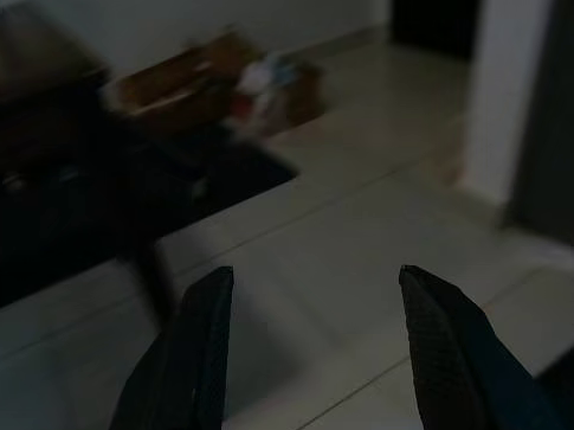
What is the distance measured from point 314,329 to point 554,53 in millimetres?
696

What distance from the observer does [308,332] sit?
99.0 cm

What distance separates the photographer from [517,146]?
1045 mm

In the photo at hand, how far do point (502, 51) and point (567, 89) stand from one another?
141 millimetres

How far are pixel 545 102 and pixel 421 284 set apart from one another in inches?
40.08

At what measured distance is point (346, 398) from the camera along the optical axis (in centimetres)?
87.0

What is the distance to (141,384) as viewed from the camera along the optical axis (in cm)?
7.4

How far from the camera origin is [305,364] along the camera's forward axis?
931 mm

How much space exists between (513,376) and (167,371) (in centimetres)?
5.3

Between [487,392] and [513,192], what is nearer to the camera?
[487,392]

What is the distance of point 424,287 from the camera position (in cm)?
9.7

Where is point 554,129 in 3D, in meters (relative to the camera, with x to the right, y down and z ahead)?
(0.527, -0.168, 0.975)

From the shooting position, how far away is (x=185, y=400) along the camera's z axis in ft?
0.223

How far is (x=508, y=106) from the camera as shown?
1.016 meters

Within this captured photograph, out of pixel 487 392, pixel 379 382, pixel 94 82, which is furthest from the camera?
pixel 379 382

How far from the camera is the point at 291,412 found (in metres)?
0.857

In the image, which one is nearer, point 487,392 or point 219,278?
point 487,392

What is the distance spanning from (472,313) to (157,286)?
0.665m

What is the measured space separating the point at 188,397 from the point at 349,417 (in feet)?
2.786

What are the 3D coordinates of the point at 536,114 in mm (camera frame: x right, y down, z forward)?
(501, -202, 991)

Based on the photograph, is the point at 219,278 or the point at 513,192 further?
the point at 513,192

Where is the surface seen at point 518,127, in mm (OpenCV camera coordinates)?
(480, -181, 1022)

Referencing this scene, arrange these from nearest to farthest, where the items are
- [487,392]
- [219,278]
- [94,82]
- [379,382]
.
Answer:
[487,392]
[219,278]
[94,82]
[379,382]
